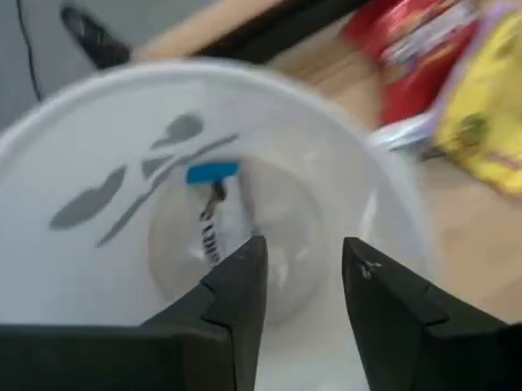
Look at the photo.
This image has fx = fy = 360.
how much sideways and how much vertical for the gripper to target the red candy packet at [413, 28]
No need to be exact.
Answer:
right 6 centimetres / up 7 centimetres
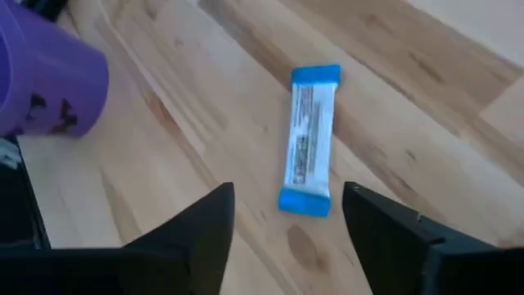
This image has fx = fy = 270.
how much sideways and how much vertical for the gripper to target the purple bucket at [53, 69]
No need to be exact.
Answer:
left 21 centimetres / up 4 centimetres
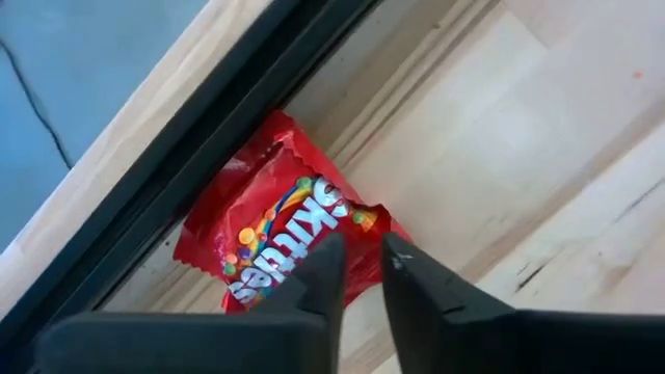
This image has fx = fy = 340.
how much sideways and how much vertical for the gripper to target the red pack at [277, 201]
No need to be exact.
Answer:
left 3 centimetres / up 1 centimetre
